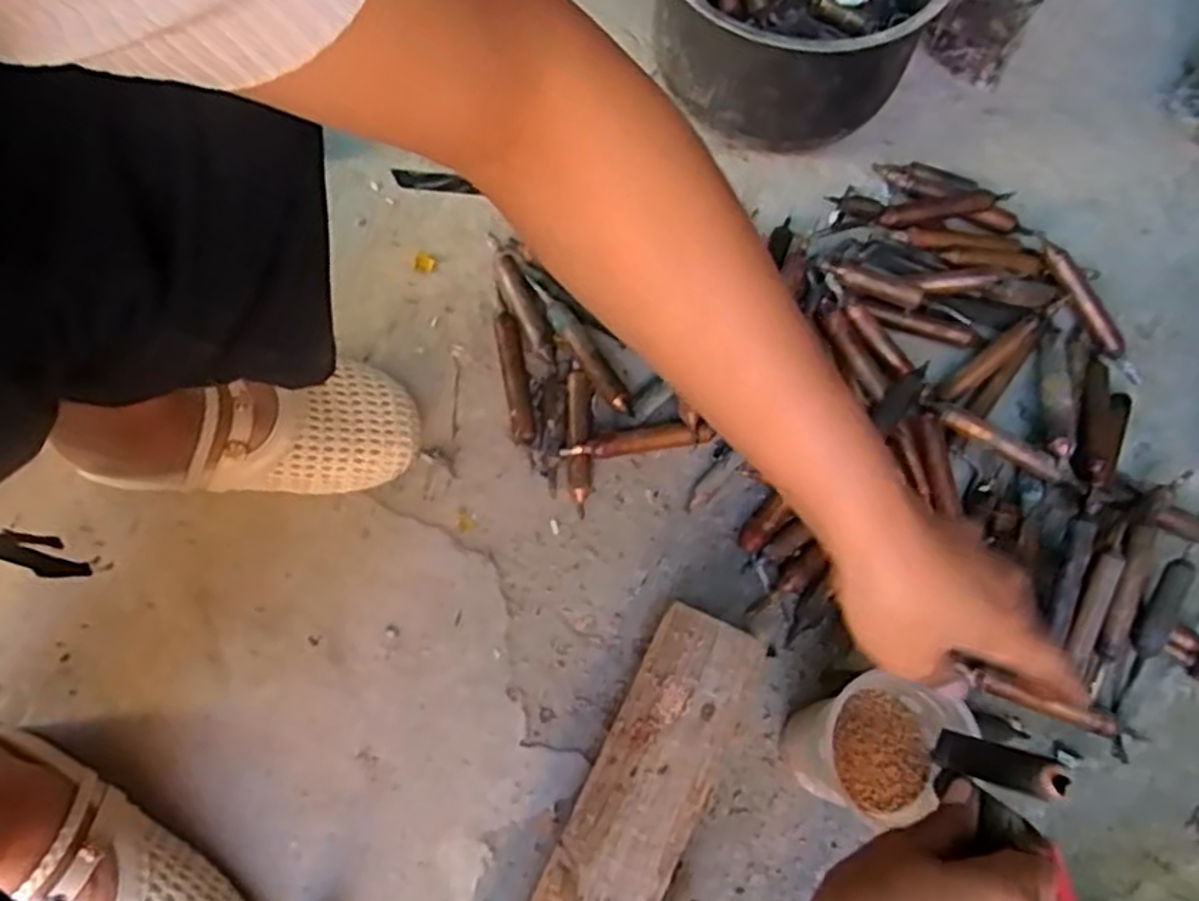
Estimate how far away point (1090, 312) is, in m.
0.65
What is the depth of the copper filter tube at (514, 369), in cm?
64.0
